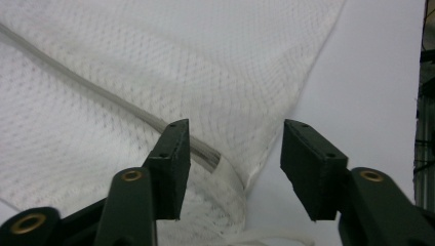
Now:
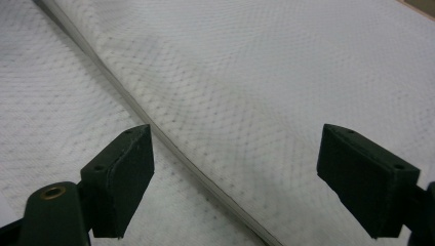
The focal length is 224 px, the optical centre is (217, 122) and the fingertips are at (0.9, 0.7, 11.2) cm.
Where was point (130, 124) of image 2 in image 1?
[27, 62]
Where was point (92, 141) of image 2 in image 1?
out of view
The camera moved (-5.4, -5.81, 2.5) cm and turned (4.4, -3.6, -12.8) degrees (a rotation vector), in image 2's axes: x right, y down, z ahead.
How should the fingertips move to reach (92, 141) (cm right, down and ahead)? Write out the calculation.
Match in image 1: out of view, so can't triangulate
Depth by eye ~ 14.2 cm
Right of the camera = (x - centre x) * depth / focal length = (92 - 217) * 14.2 / 224 = -7.9 cm
Down from the camera = (y - centre y) * depth / focal length = (141 - 122) * 14.2 / 224 = 1.2 cm
From the fingertips = (right, down, depth) - fingertips = (-7.9, 1.2, 14.2) - (0.9, 0.7, 11.2) = (-8.8, 0.5, 3.0) cm
Would the fingertips close on that exact spot? no
